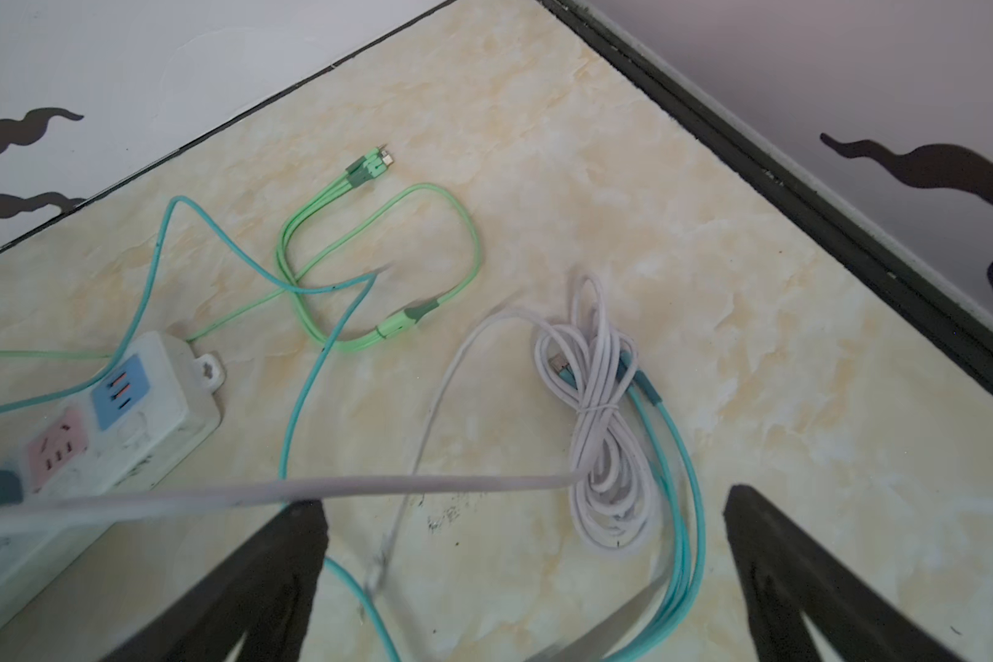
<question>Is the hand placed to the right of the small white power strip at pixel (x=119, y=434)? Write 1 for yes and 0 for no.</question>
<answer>1</answer>
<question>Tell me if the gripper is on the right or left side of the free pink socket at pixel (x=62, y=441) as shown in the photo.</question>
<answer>right</answer>
